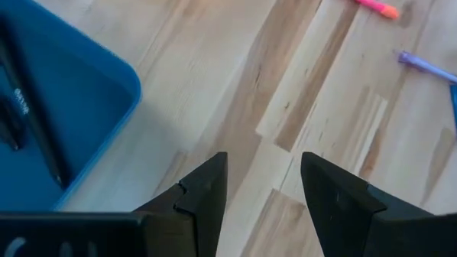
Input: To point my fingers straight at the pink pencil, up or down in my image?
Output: up
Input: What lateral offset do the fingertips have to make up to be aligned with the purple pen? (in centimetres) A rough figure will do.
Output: right 19
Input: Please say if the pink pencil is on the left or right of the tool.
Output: right
